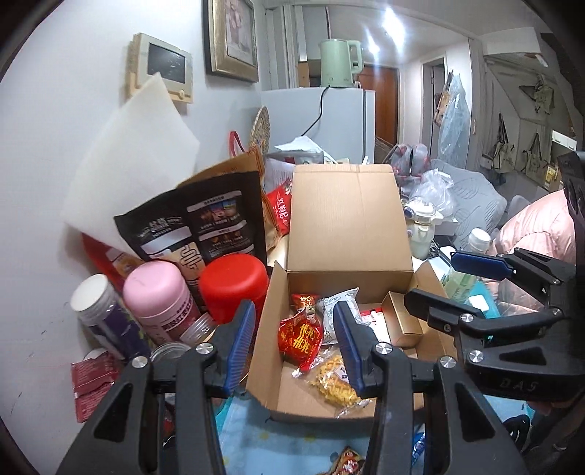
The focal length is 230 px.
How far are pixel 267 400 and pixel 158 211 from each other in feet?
0.961

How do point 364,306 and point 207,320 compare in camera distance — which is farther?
point 364,306

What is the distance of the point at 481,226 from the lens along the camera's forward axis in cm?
50.2

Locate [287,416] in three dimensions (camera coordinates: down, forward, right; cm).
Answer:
(20.4, 21.4, -0.5)

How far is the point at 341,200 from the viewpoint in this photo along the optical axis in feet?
1.423

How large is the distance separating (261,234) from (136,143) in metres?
0.297

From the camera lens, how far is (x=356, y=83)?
0.783 m

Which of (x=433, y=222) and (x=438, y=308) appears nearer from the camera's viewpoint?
(x=438, y=308)

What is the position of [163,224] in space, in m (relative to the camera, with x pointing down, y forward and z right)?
(-0.036, 0.300, -0.194)

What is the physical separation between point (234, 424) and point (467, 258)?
0.351 meters

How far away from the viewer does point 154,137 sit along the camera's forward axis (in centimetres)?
34.5

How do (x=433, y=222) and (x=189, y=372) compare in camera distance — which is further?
(x=433, y=222)

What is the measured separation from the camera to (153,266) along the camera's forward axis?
299 mm

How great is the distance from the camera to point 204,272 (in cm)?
30.4

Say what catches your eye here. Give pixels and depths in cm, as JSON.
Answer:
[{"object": "cardboard box", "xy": [347, 234], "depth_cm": 40.4}]

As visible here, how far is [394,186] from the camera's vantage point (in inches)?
17.08

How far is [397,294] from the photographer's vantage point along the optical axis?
0.378 meters

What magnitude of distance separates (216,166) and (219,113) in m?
0.507
